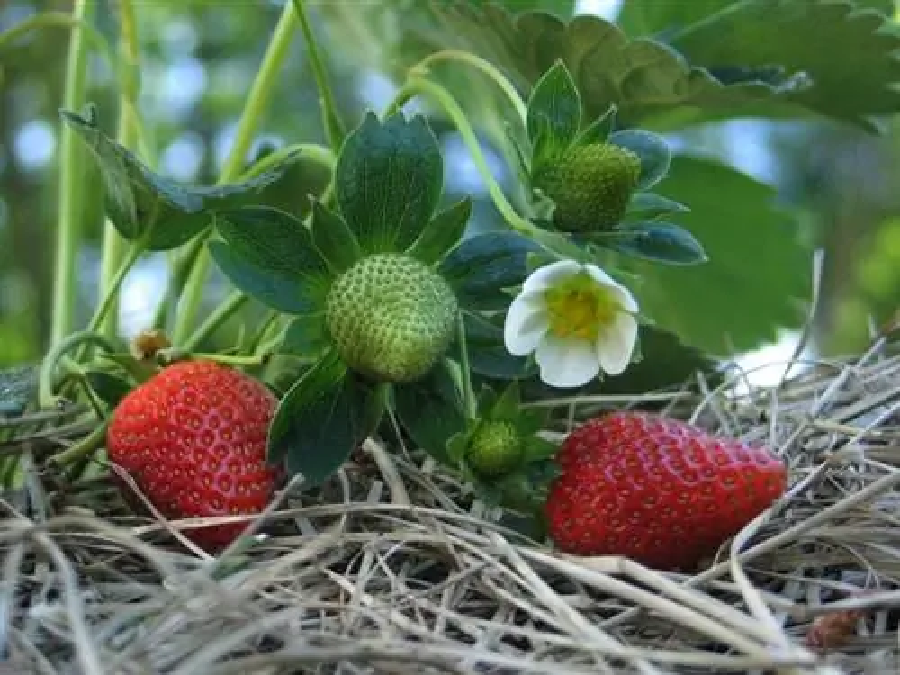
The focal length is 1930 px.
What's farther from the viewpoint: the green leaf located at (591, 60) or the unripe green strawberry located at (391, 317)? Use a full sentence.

Ranking the green leaf located at (591, 60) and the unripe green strawberry located at (391, 317) by depth, the farther comes out as the green leaf.

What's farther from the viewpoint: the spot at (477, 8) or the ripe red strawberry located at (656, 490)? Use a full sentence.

Ranking the spot at (477, 8) and the ripe red strawberry located at (656, 490) by depth, the farther comes out as the spot at (477, 8).

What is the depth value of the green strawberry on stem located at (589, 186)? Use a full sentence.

Judging by eye, the green strawberry on stem located at (589, 186) is 31.5 cm from the camera.

